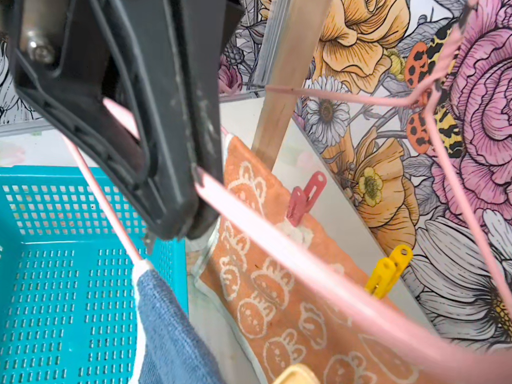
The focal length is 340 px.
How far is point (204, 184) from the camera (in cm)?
7.0
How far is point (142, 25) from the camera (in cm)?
7.0
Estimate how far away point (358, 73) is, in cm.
54.6
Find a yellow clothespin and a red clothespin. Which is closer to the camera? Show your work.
Yellow clothespin: at (393, 264), depth ≈ 22.5 cm
Red clothespin: at (303, 200), depth ≈ 26.2 cm
Comparison: 22.5 < 26.2
Closer: yellow clothespin
